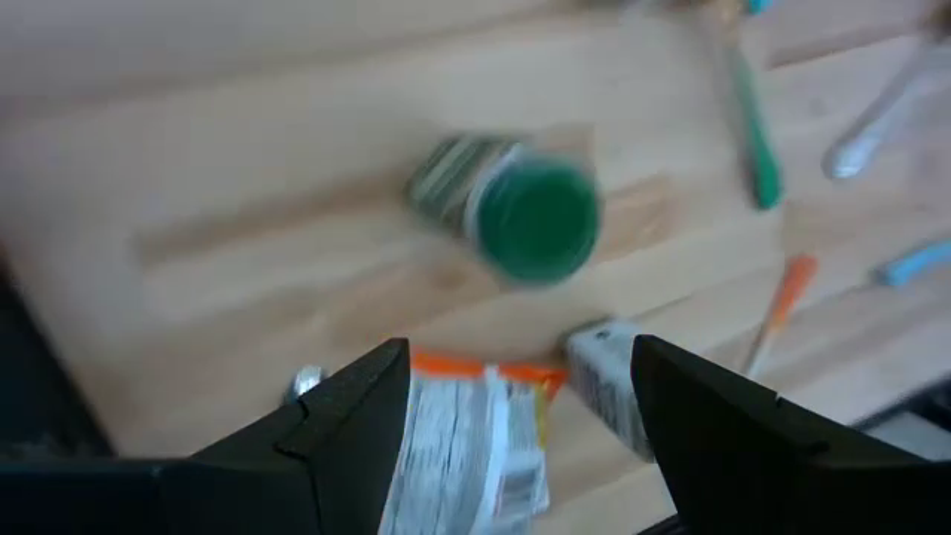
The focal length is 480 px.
Prompt: The orange-and-white packet at pixel (464, 433): still ahead of the fingertips after they advance 10 inches in the direction they face? Return a boolean.
Response: False

Prompt: Is the green-lidded jar at pixel (520, 216) still farther away than 3.5 inches along the line the tool tip is pointing? Return a boolean.
Response: False

Prompt: What's the left-right and up-down distance between where the gripper is pointing and the orange-and-white packet at pixel (464, 433)? Round it.
Response: The end effector points straight at the orange-and-white packet at pixel (464, 433) after shifting 1 inch to the left and 4 inches down.

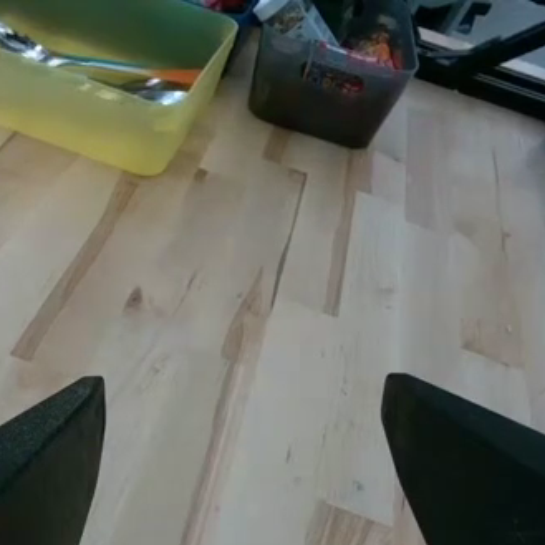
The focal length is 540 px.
Prompt: The dark bin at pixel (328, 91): still ahead of the fingertips after they advance 30 inches in the direction they face? Return a boolean.
Response: False

Prompt: What's the left-right and up-down distance between where the gripper is pointing and the dark bin? Round it.
Response: The end effector points straight at the dark bin after shifting 4 inches to the right and 3 inches up.

